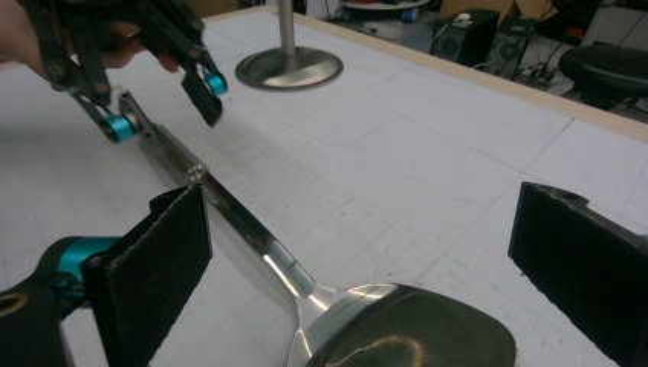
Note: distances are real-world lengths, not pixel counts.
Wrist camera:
Question: How far off is point 350,237 from point 164,179? Use a full sentence.
Answer: The real-world distance between point 164,179 and point 350,237 is approximately 168 millimeters.

Question: What's the distance from my viewpoint to point 469,332? Use a full sentence.
Answer: Relative to the camera, point 469,332 sits at a depth of 174 millimeters.

Question: Point 164,179 vs point 54,46, which is nearer the lens? Use a full sentence.
Answer: Out of point 164,179 and point 54,46, closest to the camera is point 54,46.

Question: How much more remote from the camera is point 387,58 than point 324,272? Use a full sentence.
Answer: The additional distance from the camera to point 387,58, beyond point 324,272, is 265 millimeters.

Question: Say which is nearer to the lens: point 480,292 or point 350,237. Use a full sentence.
Answer: Measured from the camera, the closer of point 480,292 and point 350,237 is point 480,292.

Question: Can you measure point 480,292 to point 54,46? Use a full sentence.
Answer: The distance of point 480,292 from point 54,46 is about 282 millimeters.

